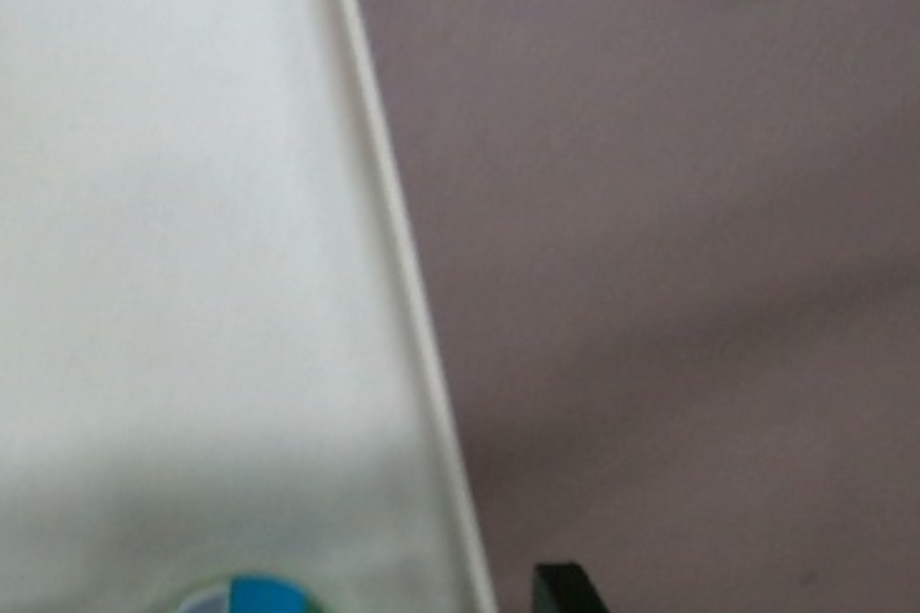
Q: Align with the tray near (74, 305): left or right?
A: left
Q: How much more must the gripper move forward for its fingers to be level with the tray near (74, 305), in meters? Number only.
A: 0.079
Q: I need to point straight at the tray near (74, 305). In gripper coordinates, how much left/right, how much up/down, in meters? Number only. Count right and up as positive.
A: -0.049, 0.028
